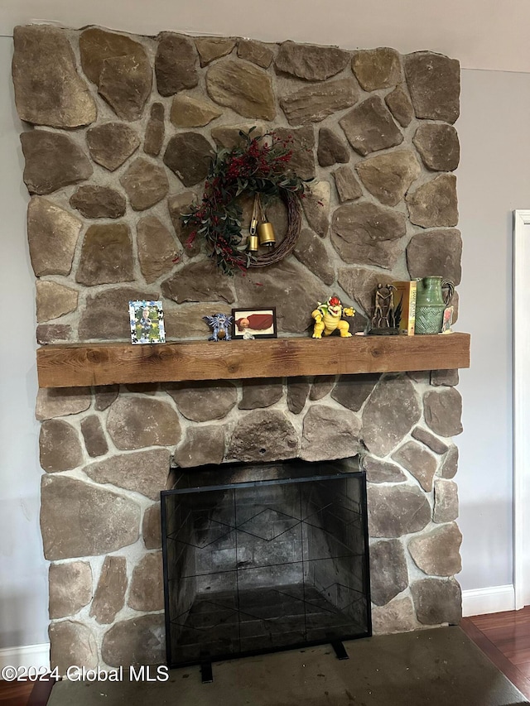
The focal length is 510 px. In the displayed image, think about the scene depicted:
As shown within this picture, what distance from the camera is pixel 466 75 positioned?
2178mm

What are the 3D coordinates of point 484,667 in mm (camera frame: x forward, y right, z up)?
(1899, 823, -1182)

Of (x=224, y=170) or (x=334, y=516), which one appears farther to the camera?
(x=334, y=516)

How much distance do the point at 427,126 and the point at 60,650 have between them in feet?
8.10

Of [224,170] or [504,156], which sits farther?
[504,156]

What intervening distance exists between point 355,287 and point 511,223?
839 mm

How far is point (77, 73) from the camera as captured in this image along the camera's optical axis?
1.82 meters

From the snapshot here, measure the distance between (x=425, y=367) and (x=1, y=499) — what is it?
172 centimetres

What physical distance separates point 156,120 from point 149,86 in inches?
4.8

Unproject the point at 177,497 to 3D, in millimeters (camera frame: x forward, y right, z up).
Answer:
(2061, -356, -591)

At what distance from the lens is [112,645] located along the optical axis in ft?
6.22

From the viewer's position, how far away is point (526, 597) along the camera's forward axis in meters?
2.38

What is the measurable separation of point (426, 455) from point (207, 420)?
92cm

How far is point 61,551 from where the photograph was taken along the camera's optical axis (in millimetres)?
1869

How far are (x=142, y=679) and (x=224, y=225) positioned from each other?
1704 mm

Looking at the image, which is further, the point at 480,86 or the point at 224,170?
the point at 480,86

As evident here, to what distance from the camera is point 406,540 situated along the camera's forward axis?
2096 mm

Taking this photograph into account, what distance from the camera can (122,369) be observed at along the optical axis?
1733 mm

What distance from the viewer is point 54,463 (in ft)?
6.08

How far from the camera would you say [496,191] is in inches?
88.4

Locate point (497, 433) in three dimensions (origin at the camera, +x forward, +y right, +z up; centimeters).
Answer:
(232, 107, -37)
